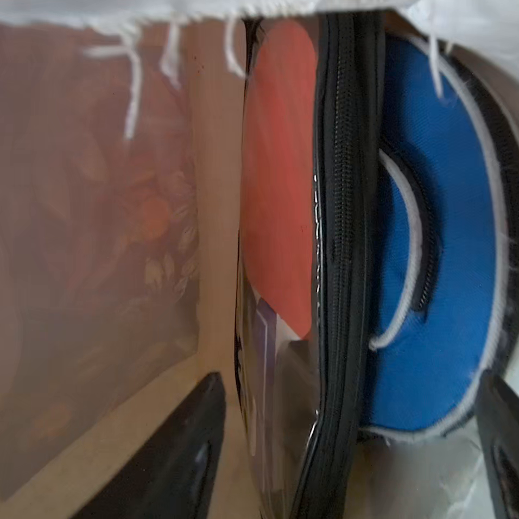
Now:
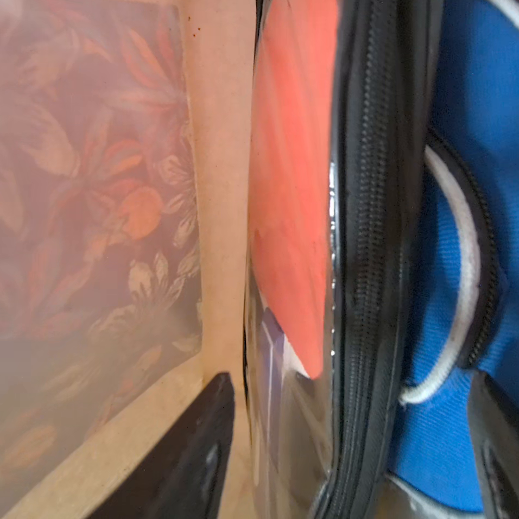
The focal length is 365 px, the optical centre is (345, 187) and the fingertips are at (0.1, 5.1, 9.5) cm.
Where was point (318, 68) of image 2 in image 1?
[300, 97]
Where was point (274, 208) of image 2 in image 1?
[265, 209]
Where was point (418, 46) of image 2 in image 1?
[371, 80]
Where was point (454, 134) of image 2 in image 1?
[399, 142]
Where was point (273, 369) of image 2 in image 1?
[268, 343]
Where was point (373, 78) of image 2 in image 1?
[341, 101]
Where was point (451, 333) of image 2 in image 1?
[405, 281]
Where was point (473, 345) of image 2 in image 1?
[421, 292]
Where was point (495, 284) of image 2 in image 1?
[434, 246]
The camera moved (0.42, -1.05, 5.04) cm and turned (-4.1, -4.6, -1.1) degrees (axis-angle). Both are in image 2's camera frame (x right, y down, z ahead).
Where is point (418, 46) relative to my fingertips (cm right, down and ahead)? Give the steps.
Same point in image 1: (371, 80)
Lens distortion: small
Without the rotation = (371, 80) rotated by (4.1, 4.6, 1.1) degrees = (404, 51)
Shift in x = 404 − 418 = -14 px
Pixels from centre = 404 − 345 = 59 px
Depth = (focal length × move right − pixels from centre × move ahead) / shift = (365 × 0.42 − 59 × 5.04) / (-14) = (153.3 − 297.36) / (-14) = -144.06 / (-14) = 10.3 cm
Right of the camera ≈ 2.1 cm
Down from the camera ≈ -3.7 cm
From the fingertips = (right, down, depth) − fingertips = (2.1, -3.7, 10.3) − (0.1, 5.1, 9.5) = (2.0, -8.8, 0.8) cm
Between the fingers? no
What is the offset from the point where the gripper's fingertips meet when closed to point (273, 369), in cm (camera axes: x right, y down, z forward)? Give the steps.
Same point in image 1: (268, 343)
Lens distortion: small
Without the rotation = (268, 343) rotated by (4.1, 4.6, 1.1) degrees = (297, 310)
Shift in y = 310 − 369 = -59 px
Pixels from centre = 310 − 187 = 123 px
Depth = (focal length × move down − pixels from centre × move ahead) / shift = (365 × (-1.05) − 123 × 5.04) / (-59) = (-383.25 − 619.92) / (-59) = -1003.17 / (-59) = 17.0 cm
Right of the camera ≈ -3.3 cm
Down from the camera ≈ 7.9 cm
From the fingertips = (right, down, depth) − fingertips = (-3.3, 7.9, 17.0) − (0.1, 5.1, 9.5) = (-3.4, 2.8, 7.5) cm
Between the fingers? no
